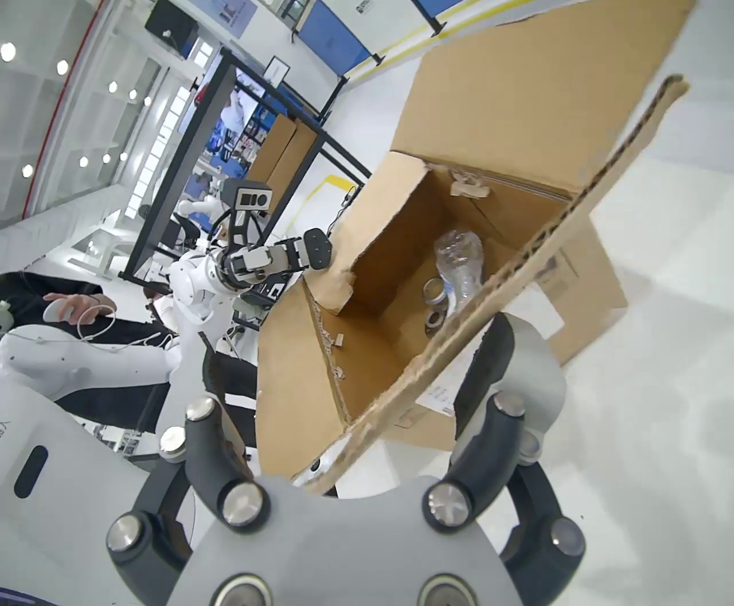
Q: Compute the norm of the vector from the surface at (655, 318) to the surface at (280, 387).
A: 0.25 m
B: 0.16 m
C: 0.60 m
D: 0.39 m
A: D
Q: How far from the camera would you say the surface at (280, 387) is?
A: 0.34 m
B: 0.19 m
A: A
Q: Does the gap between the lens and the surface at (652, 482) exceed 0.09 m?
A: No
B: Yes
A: B
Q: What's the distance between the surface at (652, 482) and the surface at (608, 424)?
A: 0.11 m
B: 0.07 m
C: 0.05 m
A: C
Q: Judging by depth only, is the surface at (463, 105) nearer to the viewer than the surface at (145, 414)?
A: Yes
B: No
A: A
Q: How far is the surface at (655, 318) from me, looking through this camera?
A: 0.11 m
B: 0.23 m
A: B
